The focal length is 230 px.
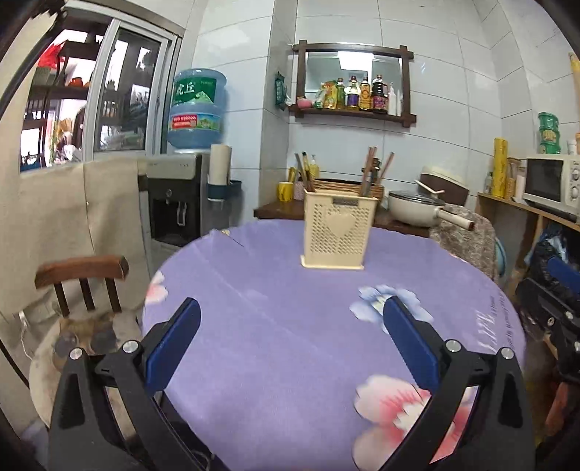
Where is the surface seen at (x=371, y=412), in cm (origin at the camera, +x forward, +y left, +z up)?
(15.3, -7.6, -16.7)

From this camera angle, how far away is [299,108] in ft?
3.881

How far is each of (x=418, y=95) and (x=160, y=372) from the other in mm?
1565

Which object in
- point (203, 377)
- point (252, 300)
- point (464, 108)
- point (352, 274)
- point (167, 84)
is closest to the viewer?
point (203, 377)

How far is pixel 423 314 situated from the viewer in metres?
0.300

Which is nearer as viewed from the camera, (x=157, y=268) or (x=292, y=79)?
(x=157, y=268)

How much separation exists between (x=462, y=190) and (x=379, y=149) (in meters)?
0.546

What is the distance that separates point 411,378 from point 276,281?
0.278 m

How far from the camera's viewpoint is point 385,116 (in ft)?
3.484

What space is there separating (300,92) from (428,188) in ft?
3.099

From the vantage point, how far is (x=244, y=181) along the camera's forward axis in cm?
106.8

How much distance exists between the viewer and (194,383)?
0.580 ft

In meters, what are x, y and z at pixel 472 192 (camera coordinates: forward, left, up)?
(1.079, -1.175, 0.271)

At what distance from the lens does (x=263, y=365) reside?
215mm

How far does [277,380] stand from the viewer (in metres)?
0.195

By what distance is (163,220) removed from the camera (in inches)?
37.51

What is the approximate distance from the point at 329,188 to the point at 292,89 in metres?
0.796

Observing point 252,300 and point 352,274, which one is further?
point 352,274

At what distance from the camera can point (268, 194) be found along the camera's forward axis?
118.0 cm

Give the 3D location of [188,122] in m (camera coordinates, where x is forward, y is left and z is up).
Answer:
(0.809, 0.432, 0.480)

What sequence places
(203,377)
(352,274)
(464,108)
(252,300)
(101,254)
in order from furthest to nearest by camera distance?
(464,108) → (101,254) → (352,274) → (252,300) → (203,377)

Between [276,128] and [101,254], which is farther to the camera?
[276,128]

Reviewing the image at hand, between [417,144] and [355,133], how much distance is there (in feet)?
1.286
